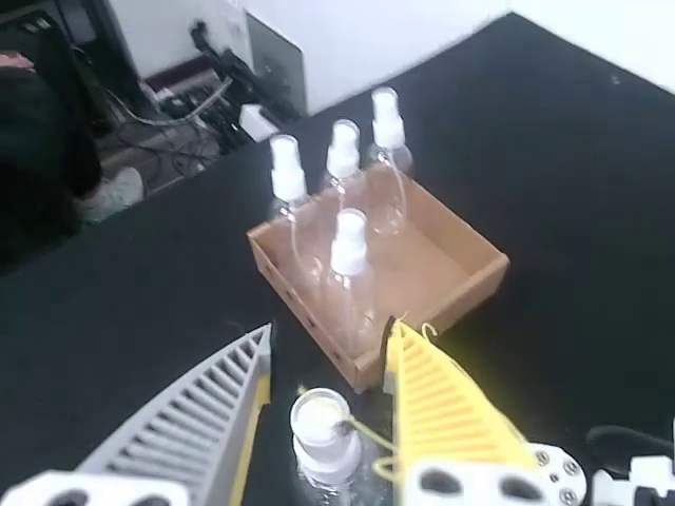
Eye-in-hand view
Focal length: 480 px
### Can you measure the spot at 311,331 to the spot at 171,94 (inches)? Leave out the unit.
65.0

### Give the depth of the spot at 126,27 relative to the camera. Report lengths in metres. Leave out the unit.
1.681

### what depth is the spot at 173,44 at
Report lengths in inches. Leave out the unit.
69.9

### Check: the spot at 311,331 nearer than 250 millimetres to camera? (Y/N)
N

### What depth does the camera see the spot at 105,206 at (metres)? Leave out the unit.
1.376

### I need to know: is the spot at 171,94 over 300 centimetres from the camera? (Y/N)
N

